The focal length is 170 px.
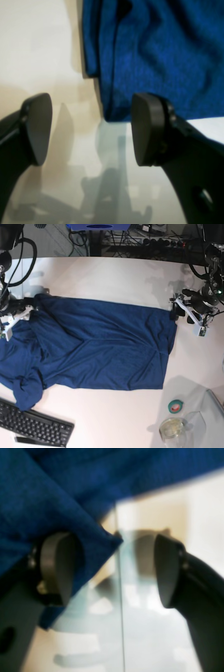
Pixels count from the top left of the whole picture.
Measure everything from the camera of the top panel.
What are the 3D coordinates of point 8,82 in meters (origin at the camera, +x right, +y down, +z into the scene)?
(-0.081, -0.023, 0.127)

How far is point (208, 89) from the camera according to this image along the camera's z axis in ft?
0.511

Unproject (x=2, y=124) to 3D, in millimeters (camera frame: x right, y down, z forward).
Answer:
(-51, 6, 74)

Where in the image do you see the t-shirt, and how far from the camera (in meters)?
(173, 55), 0.151 meters

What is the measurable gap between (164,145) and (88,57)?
8.6 centimetres

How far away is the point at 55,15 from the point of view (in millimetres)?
132

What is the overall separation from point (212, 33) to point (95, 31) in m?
0.101

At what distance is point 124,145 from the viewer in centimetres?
14.3

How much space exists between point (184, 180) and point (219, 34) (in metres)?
0.141

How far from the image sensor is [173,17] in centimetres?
15.3

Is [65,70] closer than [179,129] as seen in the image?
No

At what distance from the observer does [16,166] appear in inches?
2.99

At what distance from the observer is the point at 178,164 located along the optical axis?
8.1 cm

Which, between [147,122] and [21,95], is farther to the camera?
[21,95]

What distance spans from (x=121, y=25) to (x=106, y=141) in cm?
9.4

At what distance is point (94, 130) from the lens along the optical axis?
5.46 inches

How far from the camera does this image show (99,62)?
0.134m
